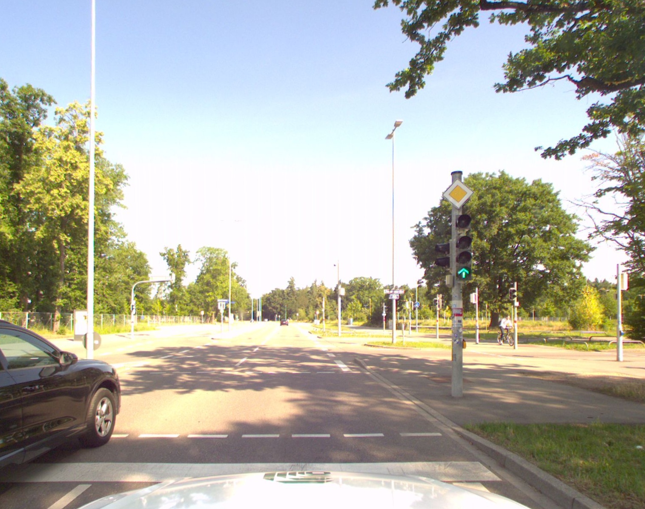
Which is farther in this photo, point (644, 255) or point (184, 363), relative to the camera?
point (644, 255)

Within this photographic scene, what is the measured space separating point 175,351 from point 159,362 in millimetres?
5823

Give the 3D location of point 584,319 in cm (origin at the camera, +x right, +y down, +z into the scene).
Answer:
(2790, 711, 4625)

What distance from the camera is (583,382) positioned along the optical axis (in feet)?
30.9

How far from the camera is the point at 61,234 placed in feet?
102

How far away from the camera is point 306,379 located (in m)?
9.92

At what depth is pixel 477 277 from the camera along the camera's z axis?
1950 inches

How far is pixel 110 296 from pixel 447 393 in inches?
2140

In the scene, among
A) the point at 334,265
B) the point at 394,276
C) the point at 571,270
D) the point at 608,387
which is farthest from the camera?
the point at 571,270

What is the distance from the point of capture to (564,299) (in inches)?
1974

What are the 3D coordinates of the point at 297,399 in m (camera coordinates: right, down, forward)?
(-0.50, 2.70, 7.48)

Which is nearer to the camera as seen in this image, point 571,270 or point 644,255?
point 644,255

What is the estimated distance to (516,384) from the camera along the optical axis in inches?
359

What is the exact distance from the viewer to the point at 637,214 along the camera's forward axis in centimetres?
2825

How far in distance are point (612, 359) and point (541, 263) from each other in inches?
1650

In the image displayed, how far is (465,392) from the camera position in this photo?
8188 millimetres

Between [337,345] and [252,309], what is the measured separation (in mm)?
51612

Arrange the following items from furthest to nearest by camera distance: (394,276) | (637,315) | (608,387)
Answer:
(637,315)
(394,276)
(608,387)

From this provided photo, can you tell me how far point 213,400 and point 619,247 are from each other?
25.5 metres

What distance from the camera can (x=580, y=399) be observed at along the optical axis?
7387mm

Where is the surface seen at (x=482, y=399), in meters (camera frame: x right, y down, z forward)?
(2.85, 2.61, 7.40)

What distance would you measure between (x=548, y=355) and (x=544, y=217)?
122 feet

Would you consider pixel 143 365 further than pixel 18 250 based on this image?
No
